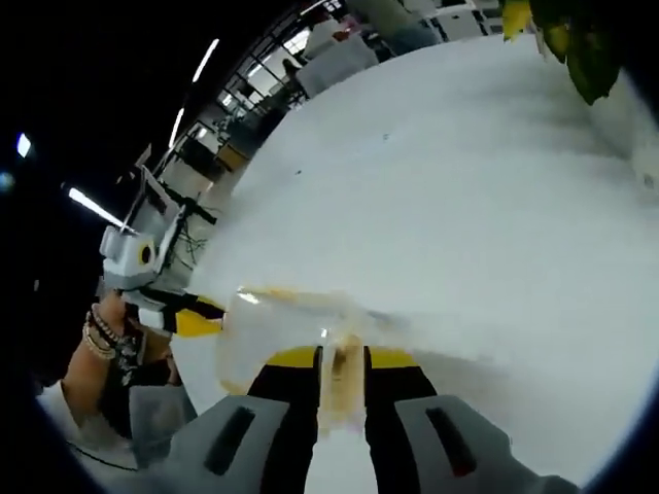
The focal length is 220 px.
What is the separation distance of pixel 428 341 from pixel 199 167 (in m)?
6.260

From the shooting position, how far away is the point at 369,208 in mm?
278

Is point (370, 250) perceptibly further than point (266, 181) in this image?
No

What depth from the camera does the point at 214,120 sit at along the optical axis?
433.2cm

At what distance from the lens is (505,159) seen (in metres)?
0.180

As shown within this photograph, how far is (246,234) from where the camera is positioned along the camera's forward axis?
490 mm

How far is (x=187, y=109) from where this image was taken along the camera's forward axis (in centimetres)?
391.8

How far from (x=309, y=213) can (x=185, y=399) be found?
56.9cm

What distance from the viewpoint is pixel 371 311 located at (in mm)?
209

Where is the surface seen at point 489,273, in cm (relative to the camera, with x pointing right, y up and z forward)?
(12.9, -1.9, 15.4)

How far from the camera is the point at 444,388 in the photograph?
0.133 m

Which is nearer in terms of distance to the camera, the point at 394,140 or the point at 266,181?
the point at 394,140

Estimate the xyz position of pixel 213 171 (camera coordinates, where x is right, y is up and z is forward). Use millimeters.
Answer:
(-3306, 2100, 4819)

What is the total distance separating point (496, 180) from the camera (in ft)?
0.590

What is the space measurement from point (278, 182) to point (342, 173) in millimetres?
228

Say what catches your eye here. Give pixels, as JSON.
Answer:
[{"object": "container", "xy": [278, 324]}]

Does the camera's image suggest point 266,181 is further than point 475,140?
Yes

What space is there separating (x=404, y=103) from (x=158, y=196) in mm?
945
